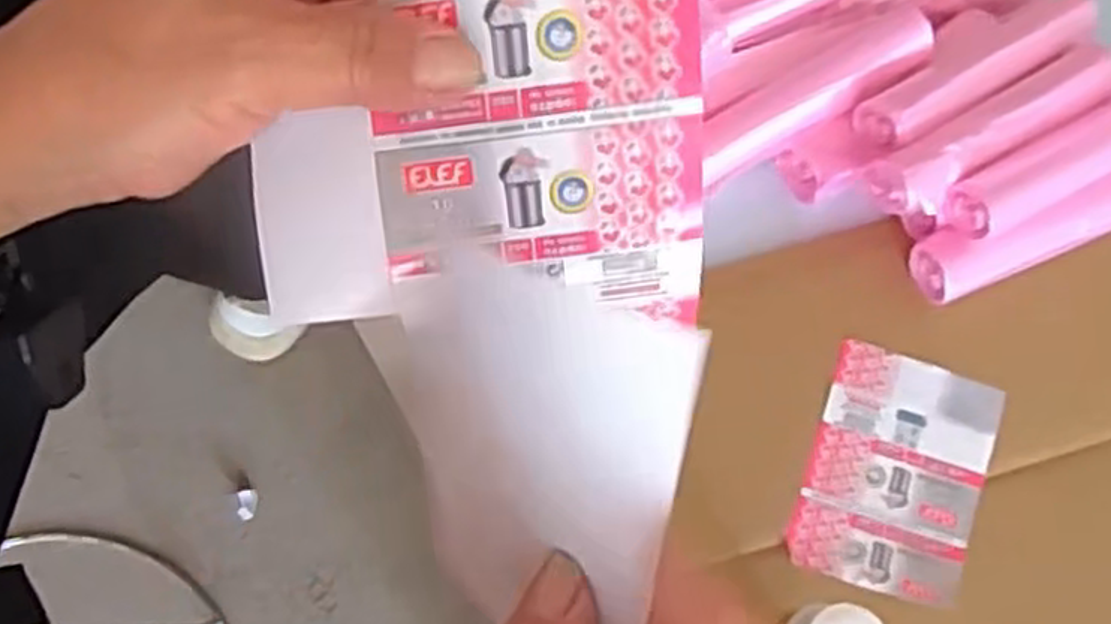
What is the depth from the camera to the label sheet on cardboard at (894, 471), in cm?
47.1
